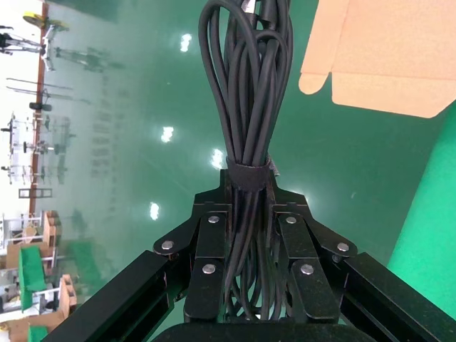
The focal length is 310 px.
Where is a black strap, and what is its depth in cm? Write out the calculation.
Pixel: (249, 177)
Edges: (229, 175), (269, 174)
Size in the image = √((269 − 229)² + (175 − 174)²) = 40 px
Physical size ≈ 1.9 cm
Distance = focal length × physical size / size in the image = 310 × 1.9 / 40 = 14.7 cm
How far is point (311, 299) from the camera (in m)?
0.083
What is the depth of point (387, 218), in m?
0.435
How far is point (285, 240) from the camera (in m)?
0.109
